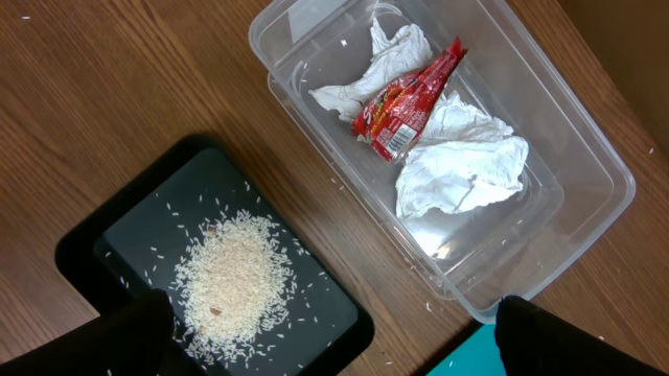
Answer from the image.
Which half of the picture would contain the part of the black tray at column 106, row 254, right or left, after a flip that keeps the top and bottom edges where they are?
Right

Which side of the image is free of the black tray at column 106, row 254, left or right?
Right

